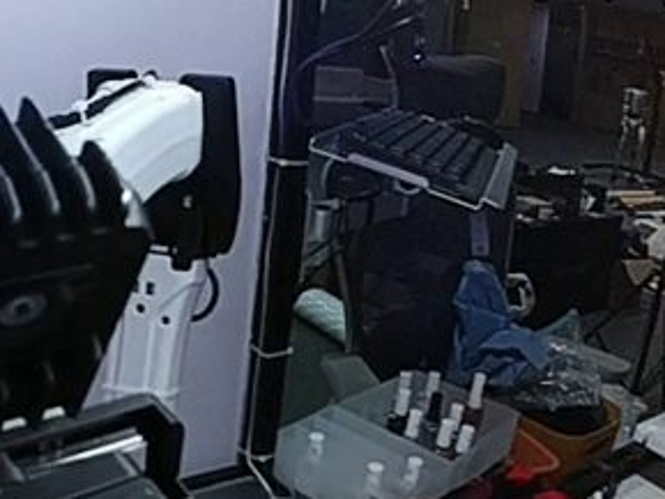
Query: In this picture, how far from the camera is the point at (523,403)? A rough figure will do.
Result: ~1.5 m
Query: Does the point at (334,215) appear closer to the camera than the point at (663,83) in this picture?
Result: Yes
Query: distance camera the point at (521,484)
A rough figure will do.
Result: ~0.7 m
Query: Depth check: which is nearer the camera, the point at (463,63) or the point at (498,26)?
Result: The point at (463,63)
Query: What distance separates the point at (523,403) from the point at (463,63)? A rough figure will do.
Result: ~0.7 m
